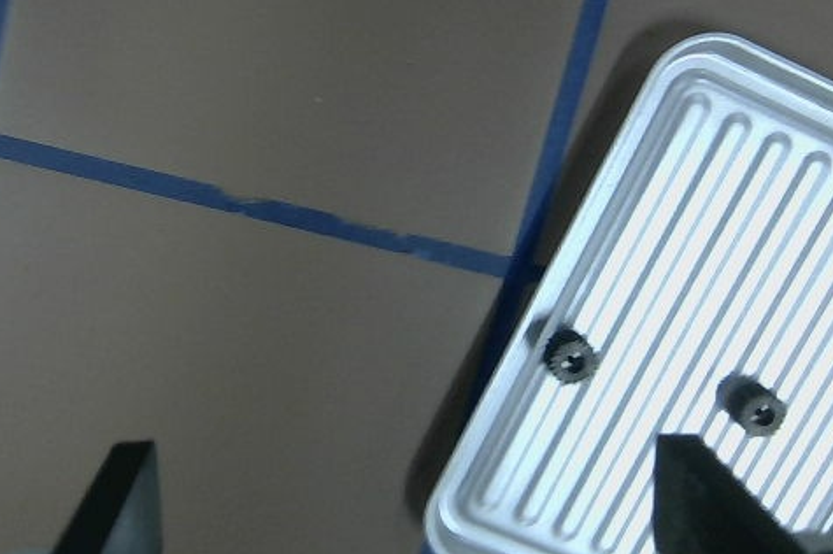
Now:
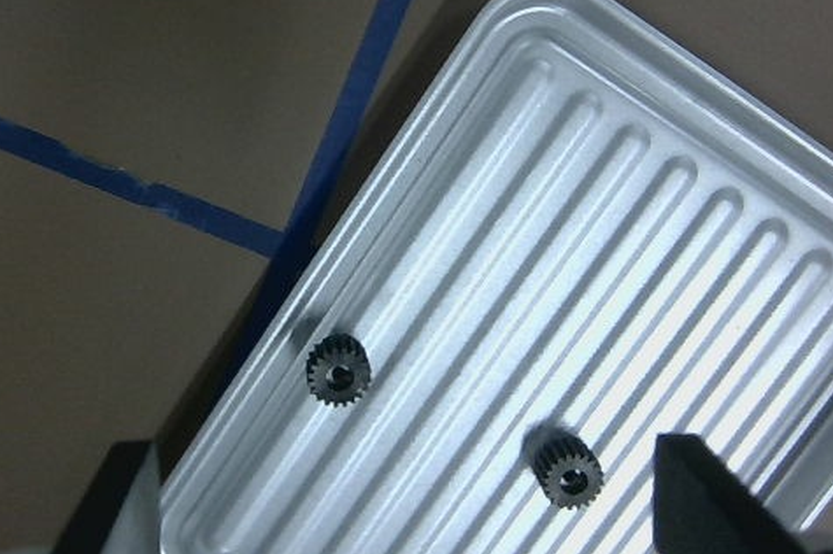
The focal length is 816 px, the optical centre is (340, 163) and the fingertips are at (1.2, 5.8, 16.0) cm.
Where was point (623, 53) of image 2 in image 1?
[763, 80]
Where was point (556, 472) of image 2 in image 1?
[748, 411]
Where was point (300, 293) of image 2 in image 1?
[534, 303]
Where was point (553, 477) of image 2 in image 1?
[745, 415]
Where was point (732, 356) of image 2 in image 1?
out of view
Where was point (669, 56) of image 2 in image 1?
[801, 79]
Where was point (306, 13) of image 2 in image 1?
[509, 87]
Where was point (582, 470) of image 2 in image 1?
[767, 406]
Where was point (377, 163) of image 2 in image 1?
[584, 195]
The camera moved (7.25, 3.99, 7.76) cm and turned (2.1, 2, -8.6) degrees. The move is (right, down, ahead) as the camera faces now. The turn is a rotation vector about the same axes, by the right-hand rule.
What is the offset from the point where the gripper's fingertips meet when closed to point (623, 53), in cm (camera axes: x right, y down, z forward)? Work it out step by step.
In image 1: (763, 80)
Lens distortion: small
With the camera's turn undone = (763, 80) rotated by (-2.1, -2, 8.6) degrees = (732, 172)
Disparity in y = 172 - 53 = 119 px
Pixels from centre = 172 - 163 = 9 px
Depth = (focal length * move down - pixels from centre * move ahead) / disparity = (816 * 3.99 - 9 * 7.76) / 119 = (3255.84 - 69.84) / 119 = 3186 / 119 = 26.8 cm
Right of the camera = (x - centre x) * depth / focal length = (623 - 340) * 26.8 / 816 = 9.3 cm
Down from the camera = (y - centre y) * depth / focal length = (53 - 163) * 26.8 / 816 = -3.6 cm
Offset = (right, down, depth) - fingertips = (9.3, -3.6, 26.8) - (1.2, 5.8, 16.0) = (8.1, -9.4, 10.8) cm
Between the fingers? no
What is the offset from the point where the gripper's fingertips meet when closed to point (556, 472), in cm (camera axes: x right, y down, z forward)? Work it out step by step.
In image 1: (748, 411)
Lens distortion: small
With the camera's turn undone = (748, 411) rotated by (-2.1, -2, 8.6) degrees = (675, 496)
Disparity in x = 675 - 556 = 119 px
Pixels from centre = 675 - 340 = 335 px
Depth = (focal length * move right - pixels from centre * move ahead) / disparity = (816 * 7.25 - 335 * 7.76) / 119 = (5916 - 2599.6) / 119 = 3316.4 / 119 = 27.9 cm
Right of the camera = (x - centre x) * depth / focal length = (556 - 340) * 27.9 / 816 = 7.4 cm
Down from the camera = (y - centre y) * depth / focal length = (472 - 163) * 27.9 / 816 = 10.6 cm
Offset = (right, down, depth) - fingertips = (7.4, 10.6, 27.9) - (1.2, 5.8, 16.0) = (6.2, 4.8, 11.9) cm
Between the fingers? no
